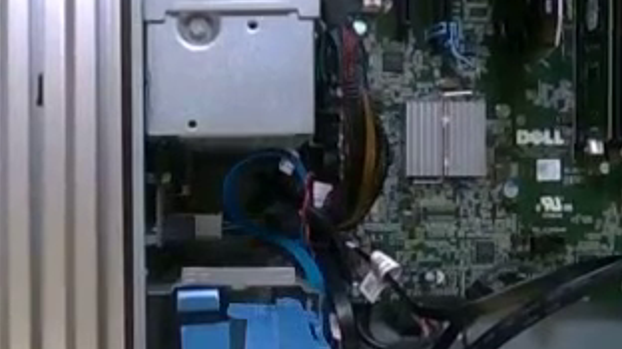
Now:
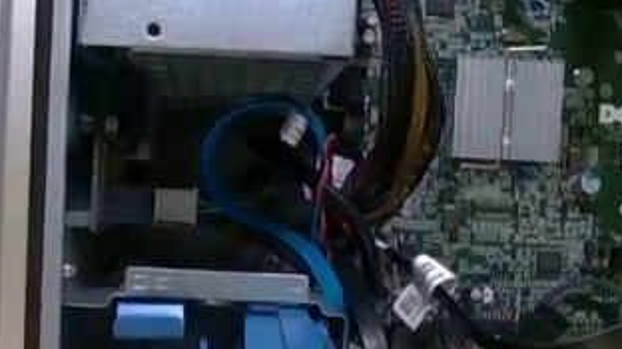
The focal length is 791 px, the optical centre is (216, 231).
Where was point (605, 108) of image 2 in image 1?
[520, 133]
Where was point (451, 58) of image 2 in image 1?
[402, 103]
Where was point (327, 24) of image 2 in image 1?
[297, 116]
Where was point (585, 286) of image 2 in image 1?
[512, 266]
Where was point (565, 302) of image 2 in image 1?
[498, 279]
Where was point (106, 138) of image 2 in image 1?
[163, 186]
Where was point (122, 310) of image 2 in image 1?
[180, 295]
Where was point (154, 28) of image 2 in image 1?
[192, 123]
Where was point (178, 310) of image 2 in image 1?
[215, 292]
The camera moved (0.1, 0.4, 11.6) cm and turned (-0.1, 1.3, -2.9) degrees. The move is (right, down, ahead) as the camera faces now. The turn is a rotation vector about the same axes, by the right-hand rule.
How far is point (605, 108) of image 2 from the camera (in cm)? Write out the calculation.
Match in image 1: (520, 133)
Lens distortion: small
Without the rotation = (520, 133) rotated by (0.1, -1.3, 2.9) degrees = (504, 147)
Shift in x = 504 - 605 = -101 px
Pixels from centre = 504 - 216 = 288 px
Depth = (focal length * move right - pixels from centre * move ahead) / shift = (791 * 0.1 - 288 * 11.6) / (-101) = (79.1 - 3340.8) / (-101) = -3261.7 / (-101) = 32.3 cm
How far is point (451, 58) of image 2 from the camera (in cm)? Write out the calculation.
Match in image 1: (402, 103)
Lens distortion: small
Without the rotation = (402, 103) rotated by (0.1, -1.3, 2.9) degrees = (389, 111)
Shift in x = 389 - 451 = -62 px
Pixels from centre = 389 - 216 = 173 px
Depth = (focal length * move right - pixels from centre * move ahead) / shift = (791 * 0.1 - 173 * 11.6) / (-62) = (79.1 - 2006.8) / (-62) = -1927.7 / (-62) = 31.1 cm
